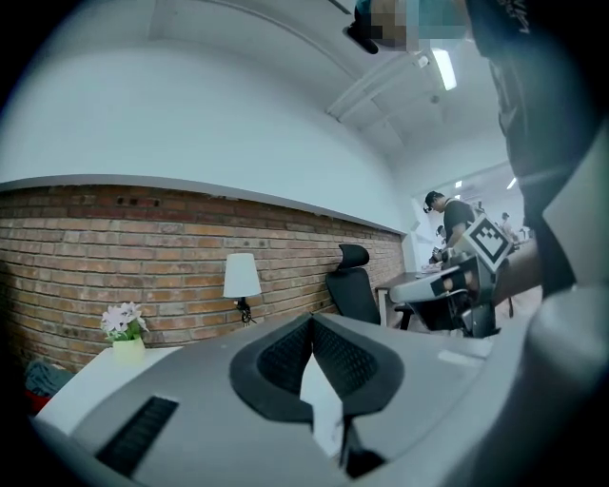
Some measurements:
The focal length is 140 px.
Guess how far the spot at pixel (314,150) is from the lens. 104.8 cm or so.
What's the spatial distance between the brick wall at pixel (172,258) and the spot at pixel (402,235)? Somewhere around 296.4 cm.
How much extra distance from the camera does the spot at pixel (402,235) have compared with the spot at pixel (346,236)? Around 103.6 cm, I think.
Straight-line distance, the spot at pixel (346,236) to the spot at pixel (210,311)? 115.2 cm
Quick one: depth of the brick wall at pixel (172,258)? 49.4 cm or so.
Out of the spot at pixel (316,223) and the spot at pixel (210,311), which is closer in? Should be the spot at pixel (210,311).
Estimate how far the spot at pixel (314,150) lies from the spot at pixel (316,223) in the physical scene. Roughly 59.8 cm in a straight line.
